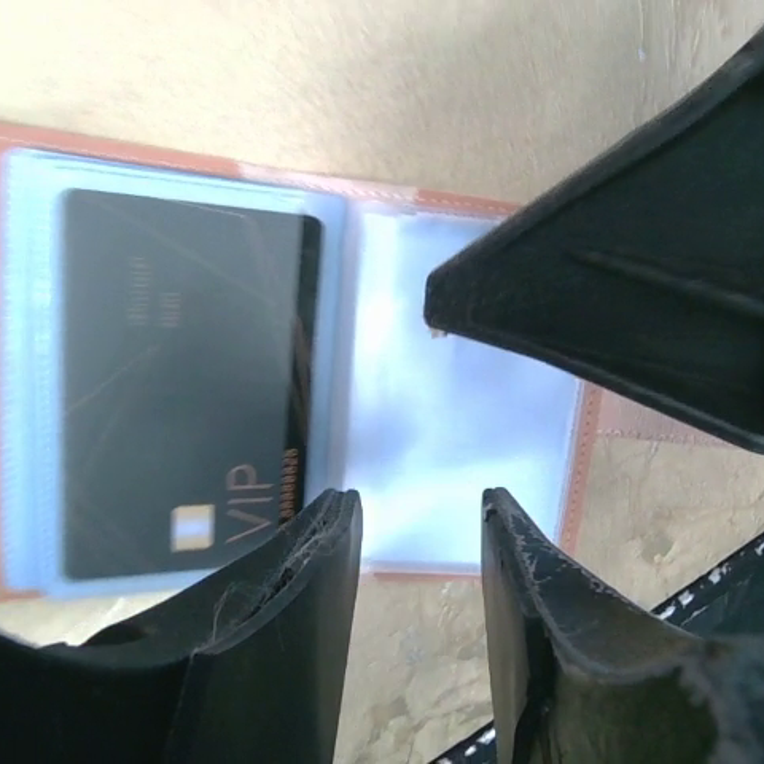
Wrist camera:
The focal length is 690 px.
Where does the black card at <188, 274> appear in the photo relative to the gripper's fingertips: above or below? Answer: Above
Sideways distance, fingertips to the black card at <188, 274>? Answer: Left by 53 mm
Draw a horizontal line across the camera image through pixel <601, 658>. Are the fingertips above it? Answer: Yes
